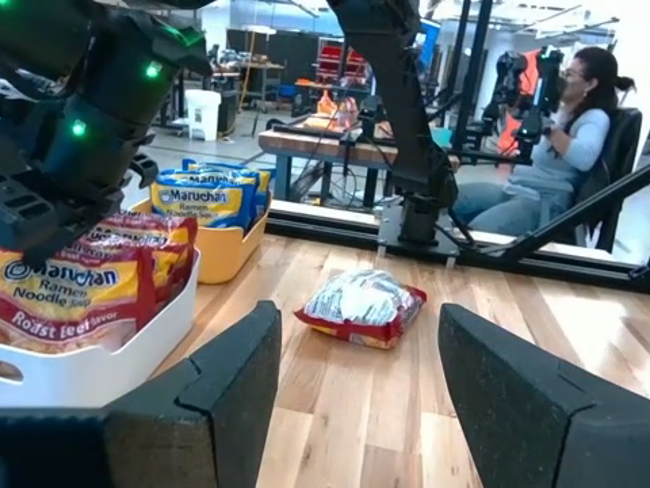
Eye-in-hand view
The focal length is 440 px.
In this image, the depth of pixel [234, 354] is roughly 7.5 cm.
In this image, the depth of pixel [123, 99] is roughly 28.4 cm.
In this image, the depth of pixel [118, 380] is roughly 32.3 cm.
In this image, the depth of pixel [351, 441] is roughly 33.6 cm.
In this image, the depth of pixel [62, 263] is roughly 34.1 cm.
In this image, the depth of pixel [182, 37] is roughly 29.7 cm.
